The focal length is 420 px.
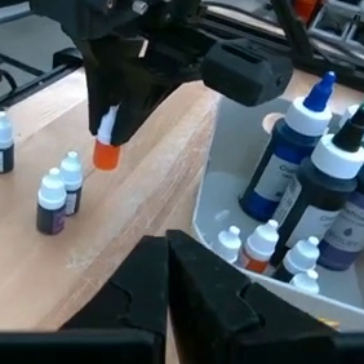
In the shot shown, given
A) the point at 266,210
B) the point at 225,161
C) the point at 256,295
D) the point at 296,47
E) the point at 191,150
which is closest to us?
the point at 256,295

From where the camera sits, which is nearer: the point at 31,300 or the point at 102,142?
the point at 31,300

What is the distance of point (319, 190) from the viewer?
0.854 ft

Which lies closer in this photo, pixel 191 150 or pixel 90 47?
pixel 90 47

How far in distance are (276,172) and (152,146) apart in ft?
0.409

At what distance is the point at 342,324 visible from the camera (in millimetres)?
201

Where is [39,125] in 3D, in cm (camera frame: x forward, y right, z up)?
(36.5, -12.9, 5.1)

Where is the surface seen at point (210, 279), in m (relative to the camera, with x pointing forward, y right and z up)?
(0.078, 0.005, -0.018)

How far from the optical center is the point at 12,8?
2640mm

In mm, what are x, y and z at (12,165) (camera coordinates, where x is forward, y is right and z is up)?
(309, -131, 12)

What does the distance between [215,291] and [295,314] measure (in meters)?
0.013

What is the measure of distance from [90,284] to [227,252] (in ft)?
0.278

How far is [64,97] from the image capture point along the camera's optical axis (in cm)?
41.4

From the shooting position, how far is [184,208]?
0.331 m

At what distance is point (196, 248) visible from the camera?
94 mm

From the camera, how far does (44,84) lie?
42.7 centimetres

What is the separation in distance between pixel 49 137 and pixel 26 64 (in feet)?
6.643

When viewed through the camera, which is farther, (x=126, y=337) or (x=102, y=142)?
(x=102, y=142)

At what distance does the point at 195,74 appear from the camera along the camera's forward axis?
0.235 meters

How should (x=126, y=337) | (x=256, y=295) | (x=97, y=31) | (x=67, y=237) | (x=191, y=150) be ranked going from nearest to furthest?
(x=126, y=337)
(x=256, y=295)
(x=97, y=31)
(x=67, y=237)
(x=191, y=150)

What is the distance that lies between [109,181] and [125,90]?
9.8cm

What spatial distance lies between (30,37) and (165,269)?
2.671 metres

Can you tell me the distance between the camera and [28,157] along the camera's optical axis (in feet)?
1.074
